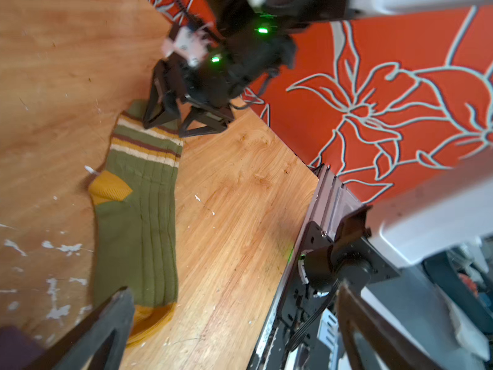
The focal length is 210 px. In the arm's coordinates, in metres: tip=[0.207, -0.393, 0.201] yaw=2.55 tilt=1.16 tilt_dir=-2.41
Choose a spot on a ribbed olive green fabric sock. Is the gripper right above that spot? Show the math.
Ribbed olive green fabric sock: at (132, 189)
Spot straight below the gripper: (148, 324)
Error right in the picture: about -0.052 m
Error up in the picture: about 0.141 m
Picture right, in the arm's axes = (cos(yaw), sin(yaw)) = (cos(2.55), sin(2.55)) = (-0.830, 0.558)
Picture up, in the arm's axes = (-sin(yaw), cos(yaw)) = (-0.558, -0.830)
Move = error right * picture right + error up * picture up = -0.052 * (-0.830, 0.558) + 0.141 * (-0.558, -0.830) = (-0.036, -0.146) m
Goal = tip + move = (0.207, -0.393) + (-0.036, -0.146) = (0.171, -0.539) m
Distance to move = sqrt((-0.036)^2 + (-0.146)^2) = 0.150 m
Lined up (within 0.02 m)? 0.150 >= 0.02, so no
